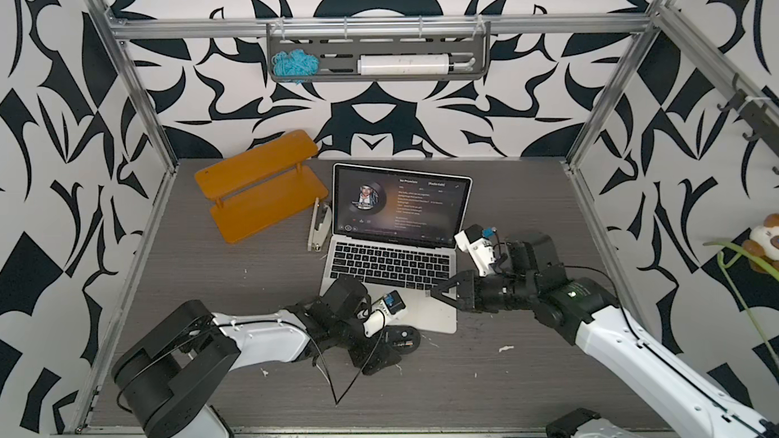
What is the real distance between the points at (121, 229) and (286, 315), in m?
0.597
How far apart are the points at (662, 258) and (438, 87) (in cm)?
64.1
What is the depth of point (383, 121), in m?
1.166
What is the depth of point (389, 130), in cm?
118.4
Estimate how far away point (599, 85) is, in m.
1.076
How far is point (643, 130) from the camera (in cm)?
98.7
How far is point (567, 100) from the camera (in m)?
1.119
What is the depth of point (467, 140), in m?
1.216
